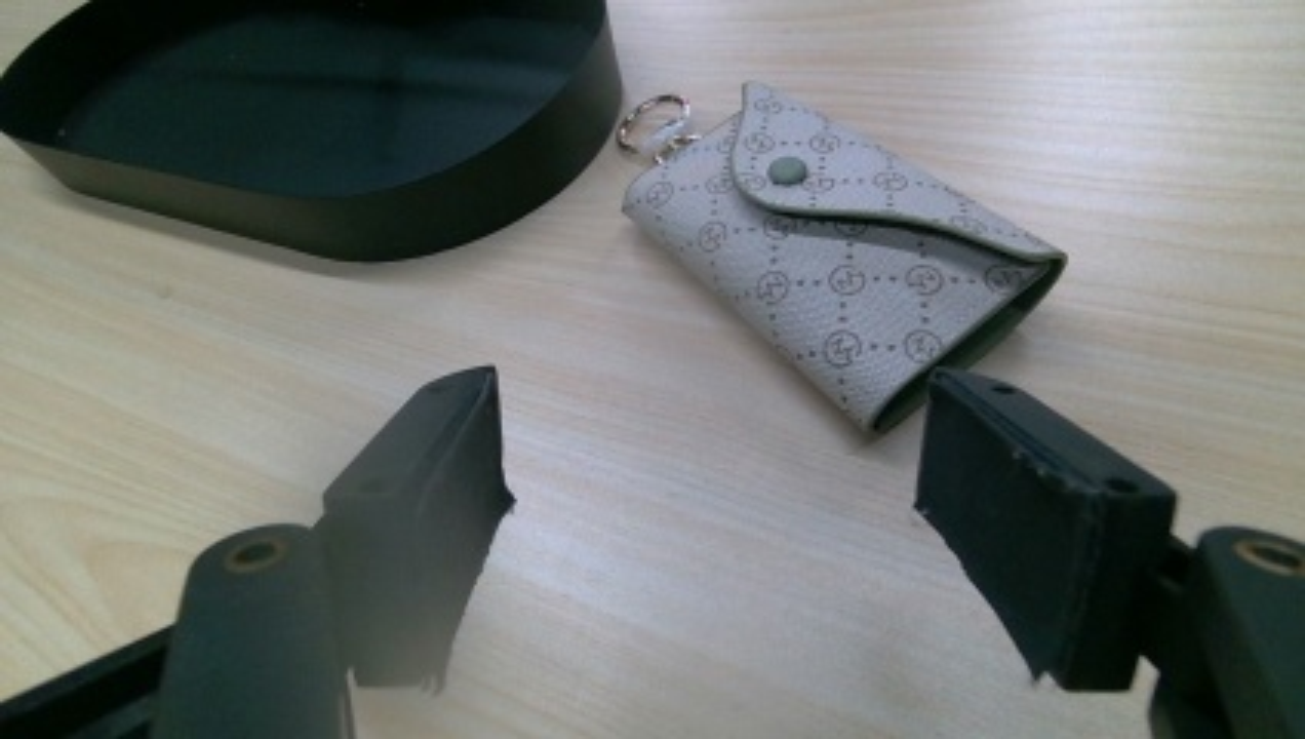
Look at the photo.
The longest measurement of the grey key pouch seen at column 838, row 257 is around 10.0 cm.
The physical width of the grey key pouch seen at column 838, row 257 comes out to 6.0 cm.
